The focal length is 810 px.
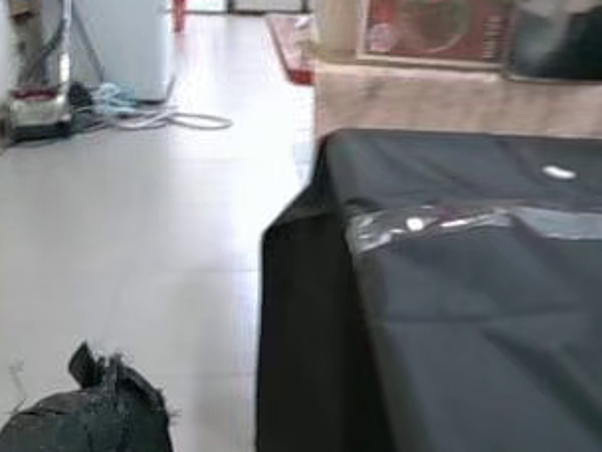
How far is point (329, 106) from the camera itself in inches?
38.33

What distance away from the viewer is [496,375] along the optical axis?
326 millimetres

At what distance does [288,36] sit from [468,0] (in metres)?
0.296

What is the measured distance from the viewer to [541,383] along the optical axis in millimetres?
317

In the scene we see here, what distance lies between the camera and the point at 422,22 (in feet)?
3.226

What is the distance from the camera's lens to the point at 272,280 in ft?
2.592

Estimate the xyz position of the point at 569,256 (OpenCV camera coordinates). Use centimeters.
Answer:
(14.3, 1.7, 42.6)

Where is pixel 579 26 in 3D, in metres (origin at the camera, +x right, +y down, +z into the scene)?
(0.331, -0.235, 0.973)

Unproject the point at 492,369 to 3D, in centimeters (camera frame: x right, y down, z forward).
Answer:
(8.0, 6.0, 33.1)

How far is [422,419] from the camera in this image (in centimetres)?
30.5

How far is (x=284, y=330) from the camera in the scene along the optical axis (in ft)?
2.630

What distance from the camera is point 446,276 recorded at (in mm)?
405

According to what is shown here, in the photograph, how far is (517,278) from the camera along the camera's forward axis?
0.403m
